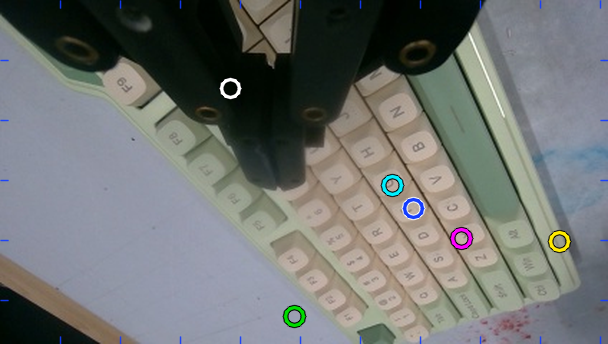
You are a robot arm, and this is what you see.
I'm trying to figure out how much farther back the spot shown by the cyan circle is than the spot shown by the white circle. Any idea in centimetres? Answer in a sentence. The depth of the spot shown by the cyan circle exceeds that of the spot shown by the white circle by 7.2 cm.
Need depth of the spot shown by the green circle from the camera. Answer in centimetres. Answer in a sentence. Seen from the camera, the spot shown by the green circle lies at a depth of 26.2 cm.
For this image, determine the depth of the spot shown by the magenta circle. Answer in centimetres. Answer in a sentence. Relative to the camera, the spot shown by the magenta circle sits at a depth of 15.6 cm.
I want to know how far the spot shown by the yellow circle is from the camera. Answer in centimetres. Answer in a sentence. The z-distance from the camera to the spot shown by the yellow circle is 16.1 cm.
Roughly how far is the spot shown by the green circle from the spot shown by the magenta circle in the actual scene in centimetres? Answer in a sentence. The spot shown by the green circle and the spot shown by the magenta circle sit about 16.3 cm from each other.
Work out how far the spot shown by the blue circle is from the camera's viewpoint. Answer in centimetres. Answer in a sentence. From where the picture was taken, the spot shown by the blue circle is about 14.9 cm away.
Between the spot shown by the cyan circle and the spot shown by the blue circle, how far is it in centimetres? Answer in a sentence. The estimated distance from the spot shown by the cyan circle to the spot shown by the blue circle is 1.7 cm.
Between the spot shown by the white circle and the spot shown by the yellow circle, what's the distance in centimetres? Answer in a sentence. Between the spot shown by the white circle and the spot shown by the yellow circle, the distance is 18.4 cm.
